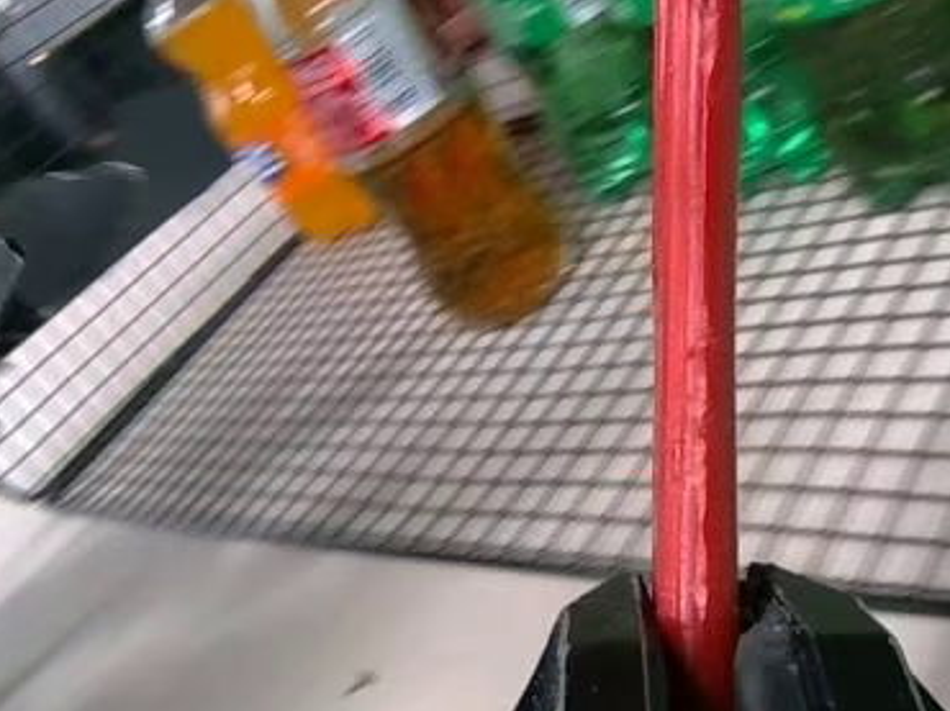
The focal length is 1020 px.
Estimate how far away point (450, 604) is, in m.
0.272
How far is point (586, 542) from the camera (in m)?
0.259
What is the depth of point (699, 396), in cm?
8.7
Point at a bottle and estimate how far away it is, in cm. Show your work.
Location: (399, 119)
Opposite edges: (326, 132), (437, 62)
Apparent span = sqrt((437 - 326)^2 + (132 - 62)^2) = 131 px
Real span: about 4.3 cm
Depth = focal length * real span / apparent span = 1020 * 4.3 / 131 = 33.5 cm
